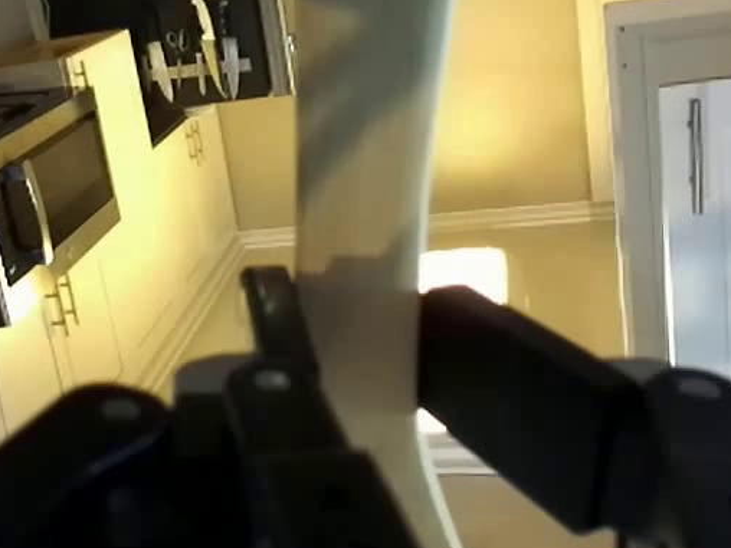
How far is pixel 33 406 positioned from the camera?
2.688 meters

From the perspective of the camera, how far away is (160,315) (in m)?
3.696

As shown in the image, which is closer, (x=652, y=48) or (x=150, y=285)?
(x=652, y=48)

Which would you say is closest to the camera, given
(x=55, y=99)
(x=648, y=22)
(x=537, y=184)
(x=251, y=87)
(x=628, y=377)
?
(x=628, y=377)

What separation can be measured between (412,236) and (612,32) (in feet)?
7.483

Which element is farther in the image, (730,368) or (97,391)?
(730,368)

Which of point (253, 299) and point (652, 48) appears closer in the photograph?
point (253, 299)

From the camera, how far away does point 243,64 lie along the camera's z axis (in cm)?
357.3

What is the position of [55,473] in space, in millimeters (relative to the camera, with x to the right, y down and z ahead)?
(-31, 20, 104)

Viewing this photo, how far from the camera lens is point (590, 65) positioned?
13.654ft

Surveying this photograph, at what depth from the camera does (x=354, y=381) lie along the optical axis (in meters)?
0.174

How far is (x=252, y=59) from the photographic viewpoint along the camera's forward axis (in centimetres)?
355.7

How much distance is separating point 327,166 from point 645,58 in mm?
2294

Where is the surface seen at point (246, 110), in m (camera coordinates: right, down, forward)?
(-0.498, -0.687, 4.379)

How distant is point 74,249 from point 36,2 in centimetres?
106.0

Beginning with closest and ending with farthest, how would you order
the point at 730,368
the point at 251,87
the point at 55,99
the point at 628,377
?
1. the point at 628,377
2. the point at 730,368
3. the point at 55,99
4. the point at 251,87

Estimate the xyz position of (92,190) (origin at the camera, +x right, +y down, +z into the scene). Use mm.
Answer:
(-820, -251, 3093)

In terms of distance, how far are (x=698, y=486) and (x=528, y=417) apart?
0.104 ft

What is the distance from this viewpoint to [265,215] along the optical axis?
180.51 inches

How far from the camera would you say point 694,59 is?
232.9cm

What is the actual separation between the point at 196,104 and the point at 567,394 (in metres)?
3.646

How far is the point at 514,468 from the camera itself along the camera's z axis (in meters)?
0.139

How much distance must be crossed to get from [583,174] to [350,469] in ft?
14.312
